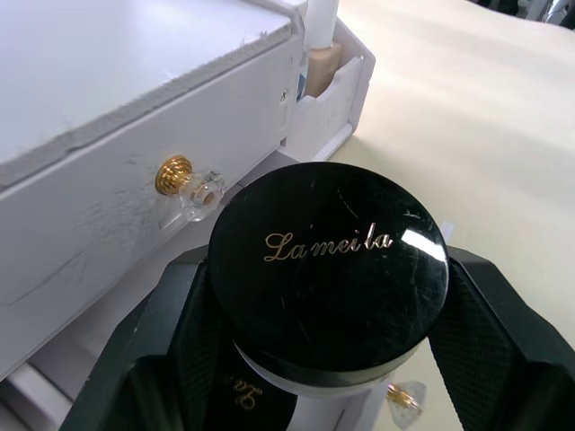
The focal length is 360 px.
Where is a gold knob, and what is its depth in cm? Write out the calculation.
Pixel: (175, 173)
Endpoints: (157, 191), (187, 159)
Span in pixels = sqrt((187 - 157)^2 + (191 - 159)^2) = 44 px
Actual span ≈ 1.4 cm
Distance = focal length * actual span / span in pixels = 360 * 1.4 / 44 = 11.5 cm
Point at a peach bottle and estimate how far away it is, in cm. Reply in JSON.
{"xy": [323, 54], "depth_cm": 22.3}
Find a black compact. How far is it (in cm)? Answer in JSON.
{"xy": [327, 270], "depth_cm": 7.1}
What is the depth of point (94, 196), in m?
0.090
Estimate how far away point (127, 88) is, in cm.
9.1
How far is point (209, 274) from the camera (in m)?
0.072
